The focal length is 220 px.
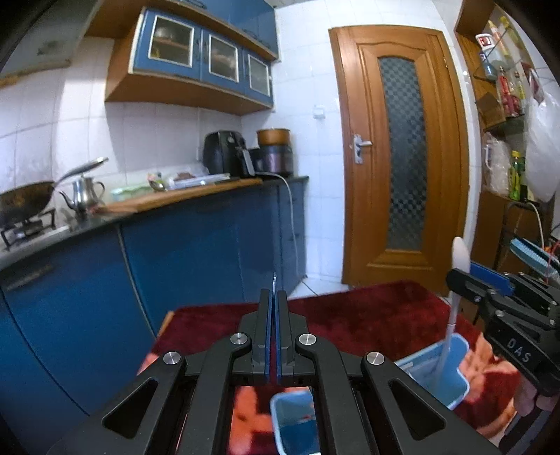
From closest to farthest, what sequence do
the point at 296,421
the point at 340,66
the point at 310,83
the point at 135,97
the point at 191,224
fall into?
1. the point at 296,421
2. the point at 191,224
3. the point at 135,97
4. the point at 340,66
5. the point at 310,83

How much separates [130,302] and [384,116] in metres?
1.486

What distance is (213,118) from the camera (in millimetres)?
1275

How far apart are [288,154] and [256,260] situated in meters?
0.729

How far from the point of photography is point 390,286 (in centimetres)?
43.1

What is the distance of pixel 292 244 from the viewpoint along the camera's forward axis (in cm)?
139.5

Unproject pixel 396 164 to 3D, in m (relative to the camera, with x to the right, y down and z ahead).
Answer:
(0.728, -0.454, 1.101)

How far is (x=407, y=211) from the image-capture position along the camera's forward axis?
116.4 centimetres

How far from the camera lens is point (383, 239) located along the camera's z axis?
49.85 inches

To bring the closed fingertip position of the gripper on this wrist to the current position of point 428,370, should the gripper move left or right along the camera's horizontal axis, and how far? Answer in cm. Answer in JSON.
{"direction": "right", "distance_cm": 15.7}

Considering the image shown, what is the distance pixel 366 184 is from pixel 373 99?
552mm

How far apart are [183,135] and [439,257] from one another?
179.0 cm

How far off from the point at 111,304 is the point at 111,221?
0.216 m

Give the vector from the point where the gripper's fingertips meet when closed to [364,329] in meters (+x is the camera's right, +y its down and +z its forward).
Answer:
(0.150, 0.115, 0.188)

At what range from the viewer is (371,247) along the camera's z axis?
131.3cm

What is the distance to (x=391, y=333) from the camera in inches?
11.70

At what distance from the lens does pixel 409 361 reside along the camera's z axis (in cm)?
14.2

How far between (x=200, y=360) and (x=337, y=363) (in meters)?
0.050

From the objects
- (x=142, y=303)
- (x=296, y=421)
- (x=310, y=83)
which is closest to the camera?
(x=296, y=421)

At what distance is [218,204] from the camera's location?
2.510 feet

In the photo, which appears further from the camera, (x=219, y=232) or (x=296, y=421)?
(x=219, y=232)

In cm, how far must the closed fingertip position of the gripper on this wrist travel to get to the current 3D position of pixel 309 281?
155.5

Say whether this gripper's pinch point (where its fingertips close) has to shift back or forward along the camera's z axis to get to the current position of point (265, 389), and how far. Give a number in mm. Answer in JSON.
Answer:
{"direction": "forward", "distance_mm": 97}

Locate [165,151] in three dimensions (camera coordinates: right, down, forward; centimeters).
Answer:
(-60.3, -48.3, 101.1)

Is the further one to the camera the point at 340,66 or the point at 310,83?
the point at 310,83

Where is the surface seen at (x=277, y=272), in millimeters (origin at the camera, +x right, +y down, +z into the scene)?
(13, 189, 1253)
